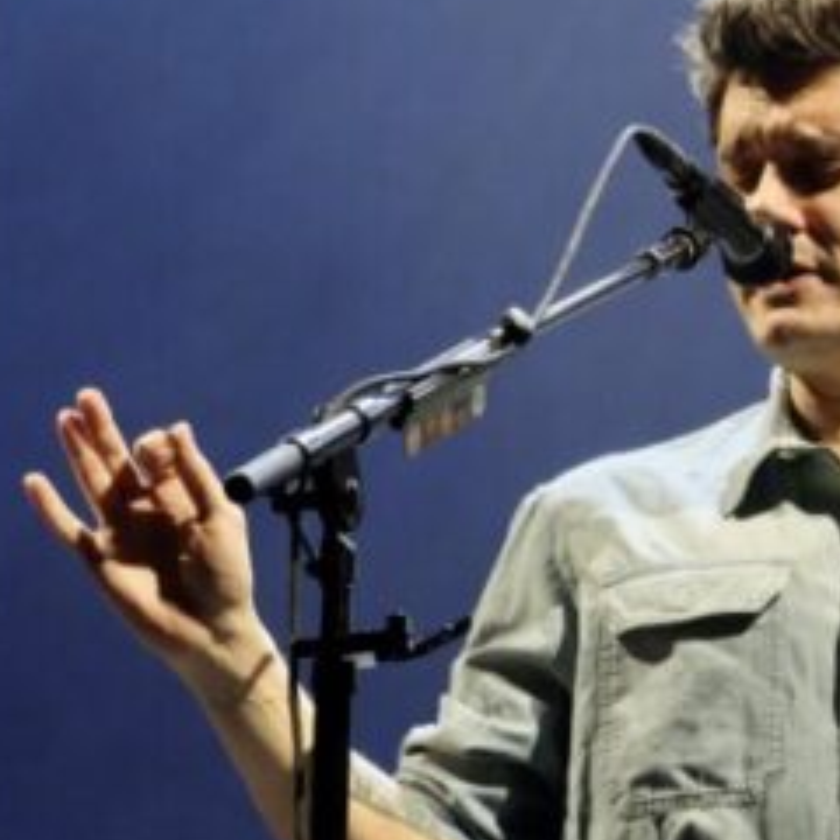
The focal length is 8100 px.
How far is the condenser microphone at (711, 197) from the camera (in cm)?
545.0
